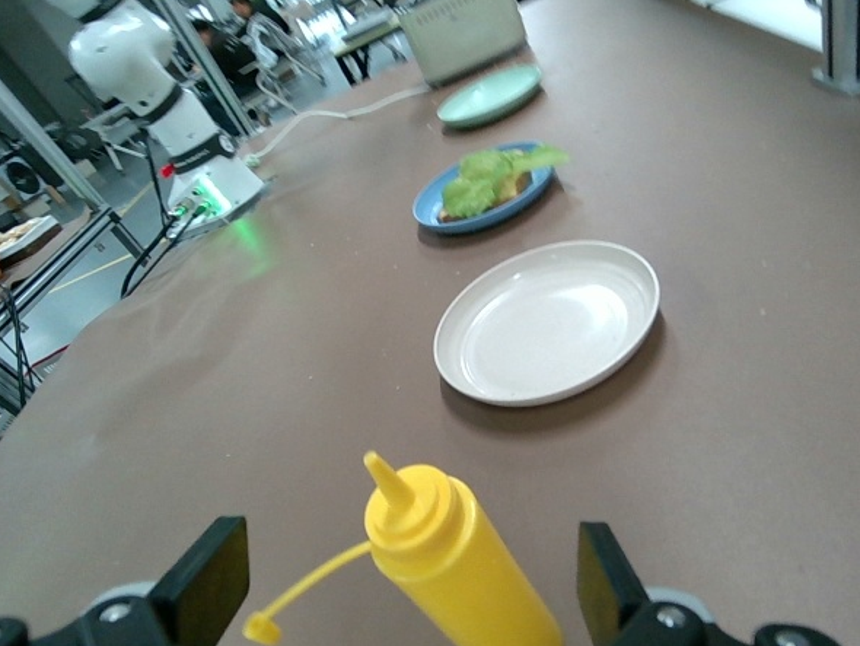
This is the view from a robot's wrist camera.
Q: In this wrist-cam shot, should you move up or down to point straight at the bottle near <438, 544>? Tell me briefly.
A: Needs to go down.
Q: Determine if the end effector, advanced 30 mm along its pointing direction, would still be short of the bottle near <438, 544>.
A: Yep.
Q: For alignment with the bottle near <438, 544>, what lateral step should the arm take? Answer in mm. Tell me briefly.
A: My estimate is 5 mm to the right.
